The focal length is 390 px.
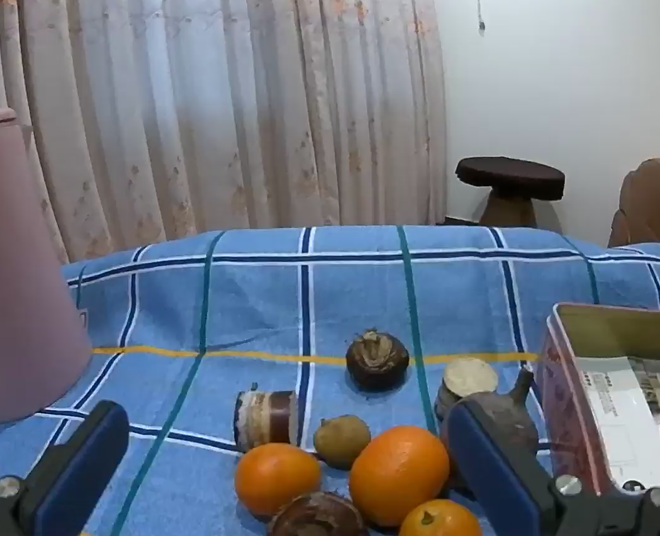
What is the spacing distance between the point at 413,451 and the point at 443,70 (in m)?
2.541

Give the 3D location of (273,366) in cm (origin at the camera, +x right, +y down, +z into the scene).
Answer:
(-3.8, 6.7, 25.4)

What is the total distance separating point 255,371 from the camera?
25.0cm

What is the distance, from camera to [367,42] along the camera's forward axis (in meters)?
1.544

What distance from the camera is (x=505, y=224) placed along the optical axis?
74.23 inches

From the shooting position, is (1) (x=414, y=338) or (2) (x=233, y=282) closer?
(1) (x=414, y=338)

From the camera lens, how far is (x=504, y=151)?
2.203m

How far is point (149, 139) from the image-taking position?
0.879 m

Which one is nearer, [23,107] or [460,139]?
[23,107]

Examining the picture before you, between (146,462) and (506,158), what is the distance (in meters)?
2.347

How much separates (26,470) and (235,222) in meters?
1.055

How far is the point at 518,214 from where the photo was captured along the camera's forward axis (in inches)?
72.48

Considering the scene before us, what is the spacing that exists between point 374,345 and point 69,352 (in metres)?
0.227

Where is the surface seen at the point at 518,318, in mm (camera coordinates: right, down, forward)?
(141, 35, 261)

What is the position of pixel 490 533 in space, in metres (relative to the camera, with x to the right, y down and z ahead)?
(0.079, 0.119, 0.136)

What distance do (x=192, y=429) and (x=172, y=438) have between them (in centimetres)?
1.4

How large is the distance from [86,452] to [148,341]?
22.5 cm

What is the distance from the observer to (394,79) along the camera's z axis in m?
1.798

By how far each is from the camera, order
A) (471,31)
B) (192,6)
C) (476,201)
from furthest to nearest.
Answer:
(476,201), (471,31), (192,6)

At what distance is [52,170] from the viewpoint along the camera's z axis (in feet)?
2.244

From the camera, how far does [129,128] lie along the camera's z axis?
0.797m

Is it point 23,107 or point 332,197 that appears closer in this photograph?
point 23,107

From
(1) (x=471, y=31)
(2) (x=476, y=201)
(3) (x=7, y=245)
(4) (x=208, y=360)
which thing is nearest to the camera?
(3) (x=7, y=245)
